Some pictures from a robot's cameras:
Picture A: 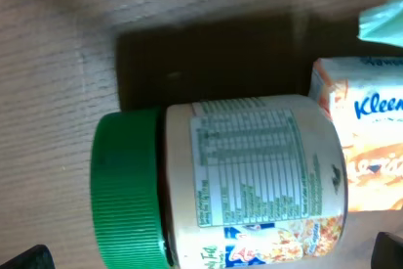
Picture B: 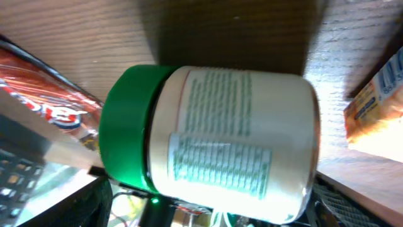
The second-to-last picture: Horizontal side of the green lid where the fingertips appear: right
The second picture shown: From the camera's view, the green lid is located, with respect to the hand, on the left.
